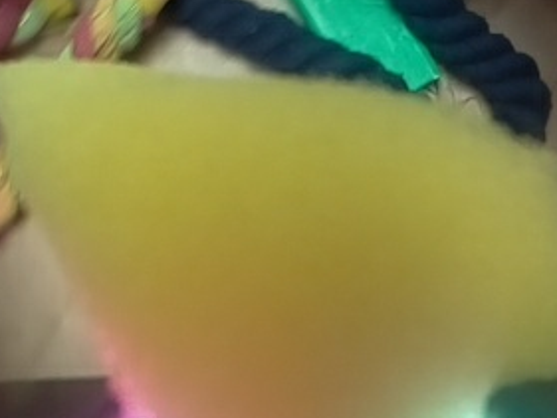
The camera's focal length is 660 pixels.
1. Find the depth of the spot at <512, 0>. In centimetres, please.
18.5 centimetres, roughly.
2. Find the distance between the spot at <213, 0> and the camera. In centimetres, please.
Approximately 18.1 centimetres.
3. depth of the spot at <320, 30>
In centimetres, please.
Approximately 18.0 centimetres.
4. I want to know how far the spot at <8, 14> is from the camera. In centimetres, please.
About 17.9 centimetres.
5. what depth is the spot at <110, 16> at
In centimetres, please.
That's 17.7 centimetres.
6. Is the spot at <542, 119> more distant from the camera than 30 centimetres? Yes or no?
No.
